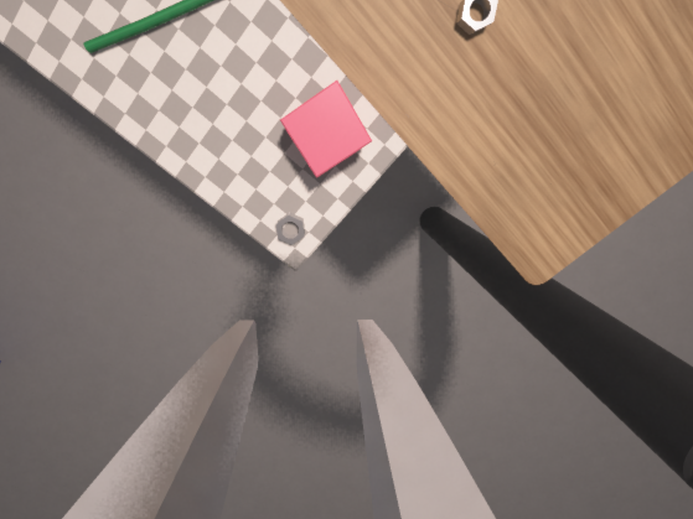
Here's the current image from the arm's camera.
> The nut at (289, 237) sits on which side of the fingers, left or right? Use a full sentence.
Measured against the claw, the nut at (289, 237) lies left.
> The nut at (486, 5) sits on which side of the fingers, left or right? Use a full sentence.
Measured against the claw, the nut at (486, 5) lies right.
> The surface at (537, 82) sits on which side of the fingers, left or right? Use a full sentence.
Measured against the claw, the surface at (537, 82) lies right.
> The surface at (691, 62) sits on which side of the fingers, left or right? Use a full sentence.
Measured against the claw, the surface at (691, 62) lies right.
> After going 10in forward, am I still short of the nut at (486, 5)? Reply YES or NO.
NO
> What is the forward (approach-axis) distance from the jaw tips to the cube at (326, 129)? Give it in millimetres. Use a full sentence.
The forward distance from the fingertips along the tool axis to the cube at (326, 129) is 119mm.
